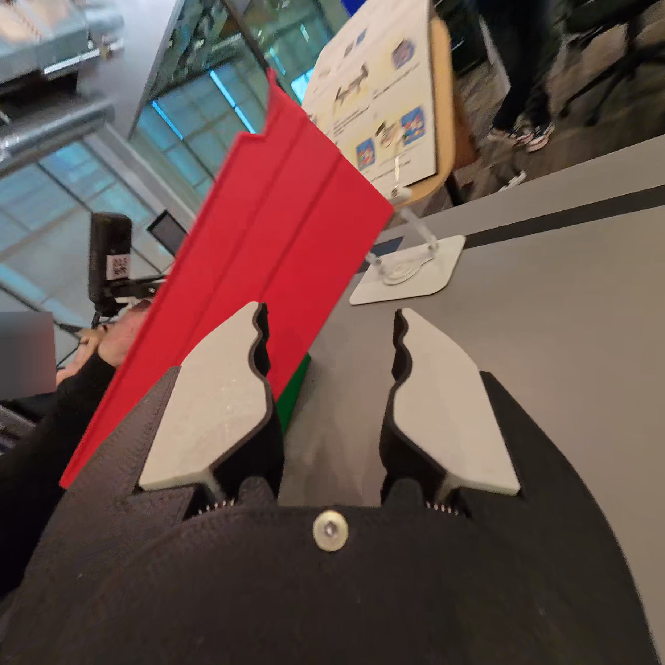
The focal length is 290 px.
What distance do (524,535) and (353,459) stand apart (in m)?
0.341

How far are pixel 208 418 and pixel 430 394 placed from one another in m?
0.059

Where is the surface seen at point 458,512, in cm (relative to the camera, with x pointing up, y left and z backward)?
(-3.8, -2.6, -6.2)

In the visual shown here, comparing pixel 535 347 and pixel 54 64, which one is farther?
pixel 54 64

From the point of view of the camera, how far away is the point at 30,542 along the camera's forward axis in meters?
0.338

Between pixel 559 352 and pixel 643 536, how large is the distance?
166 millimetres

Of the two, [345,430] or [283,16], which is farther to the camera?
[283,16]

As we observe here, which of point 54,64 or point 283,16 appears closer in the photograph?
point 54,64

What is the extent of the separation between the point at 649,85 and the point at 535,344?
2.674 m

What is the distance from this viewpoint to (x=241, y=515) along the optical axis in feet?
0.168

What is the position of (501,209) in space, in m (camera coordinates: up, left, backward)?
(0.236, -0.321, -0.561)

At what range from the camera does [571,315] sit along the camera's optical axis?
0.334 metres

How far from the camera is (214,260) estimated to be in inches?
6.98

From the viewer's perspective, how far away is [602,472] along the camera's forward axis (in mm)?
232

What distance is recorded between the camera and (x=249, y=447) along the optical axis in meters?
0.067

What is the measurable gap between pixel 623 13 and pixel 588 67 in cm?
121.2

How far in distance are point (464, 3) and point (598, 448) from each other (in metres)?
6.804

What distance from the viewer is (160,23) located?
2866mm

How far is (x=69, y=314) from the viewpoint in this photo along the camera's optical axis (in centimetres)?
417.4

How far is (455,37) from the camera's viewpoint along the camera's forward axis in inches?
187.22

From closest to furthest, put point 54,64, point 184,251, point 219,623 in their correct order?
1. point 219,623
2. point 184,251
3. point 54,64

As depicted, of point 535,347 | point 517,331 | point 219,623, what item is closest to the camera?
point 219,623

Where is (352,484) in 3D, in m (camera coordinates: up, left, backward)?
(-0.179, -0.023, -0.347)
